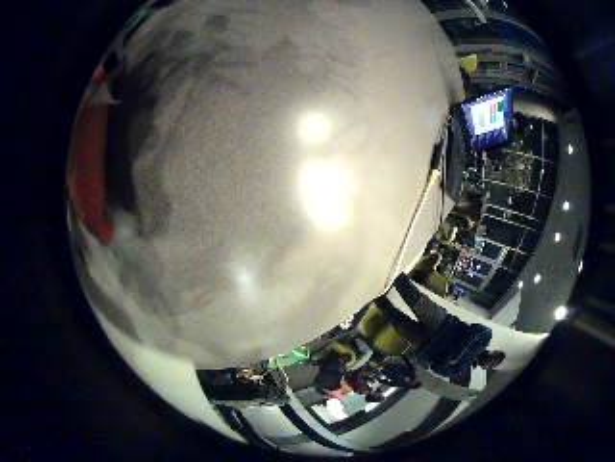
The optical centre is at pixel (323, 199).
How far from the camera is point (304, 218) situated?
0.384 ft

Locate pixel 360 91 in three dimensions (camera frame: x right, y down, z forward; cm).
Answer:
(3.4, -9.9, 12.2)

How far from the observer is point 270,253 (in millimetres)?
106

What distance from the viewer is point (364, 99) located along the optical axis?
0.126m

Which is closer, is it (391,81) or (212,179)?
(212,179)

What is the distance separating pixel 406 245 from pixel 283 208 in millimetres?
258

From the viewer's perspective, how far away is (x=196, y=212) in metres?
0.072

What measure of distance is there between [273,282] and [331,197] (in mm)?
94

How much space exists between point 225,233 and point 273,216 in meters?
0.037

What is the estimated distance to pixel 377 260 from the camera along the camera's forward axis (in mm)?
199

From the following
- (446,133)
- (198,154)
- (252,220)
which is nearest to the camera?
(198,154)

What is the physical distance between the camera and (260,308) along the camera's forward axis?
0.356ft

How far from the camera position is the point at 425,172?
0.237 meters

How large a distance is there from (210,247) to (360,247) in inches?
6.06

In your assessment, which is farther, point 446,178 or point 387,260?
point 446,178

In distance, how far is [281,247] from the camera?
0.111 metres

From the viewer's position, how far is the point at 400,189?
193mm

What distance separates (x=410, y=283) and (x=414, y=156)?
3.881ft

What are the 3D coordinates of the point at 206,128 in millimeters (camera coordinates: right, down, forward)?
(-74, -39, 67)

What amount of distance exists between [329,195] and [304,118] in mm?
66

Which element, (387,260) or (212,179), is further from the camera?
(387,260)

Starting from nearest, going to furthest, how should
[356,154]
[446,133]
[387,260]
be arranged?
[356,154]
[387,260]
[446,133]

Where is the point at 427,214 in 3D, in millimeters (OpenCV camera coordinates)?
(236, 54, 290)
